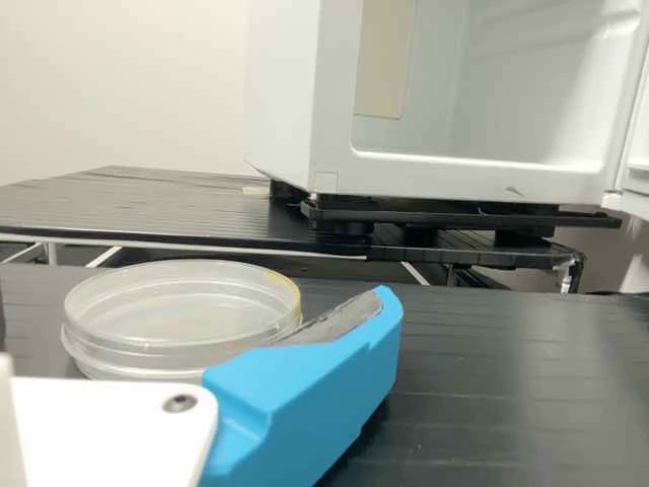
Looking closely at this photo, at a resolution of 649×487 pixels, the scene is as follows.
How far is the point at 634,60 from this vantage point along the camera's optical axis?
411mm

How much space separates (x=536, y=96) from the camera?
51.7 cm

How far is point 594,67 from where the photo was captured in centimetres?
44.3

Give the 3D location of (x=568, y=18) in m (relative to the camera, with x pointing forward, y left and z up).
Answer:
(0.469, -0.250, 0.229)

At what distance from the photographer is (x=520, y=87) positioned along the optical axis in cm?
54.2

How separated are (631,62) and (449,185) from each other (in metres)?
0.196

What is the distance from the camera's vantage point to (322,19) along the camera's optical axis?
1.100ft

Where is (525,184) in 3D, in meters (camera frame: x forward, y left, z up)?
(0.429, -0.188, 0.055)

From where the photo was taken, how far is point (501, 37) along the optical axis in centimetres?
56.8

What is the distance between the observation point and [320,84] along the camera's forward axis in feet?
1.169

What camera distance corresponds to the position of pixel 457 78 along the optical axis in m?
0.663

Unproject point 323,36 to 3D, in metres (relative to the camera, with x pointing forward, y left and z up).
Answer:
(0.340, 0.000, 0.153)

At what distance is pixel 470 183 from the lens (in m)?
0.420
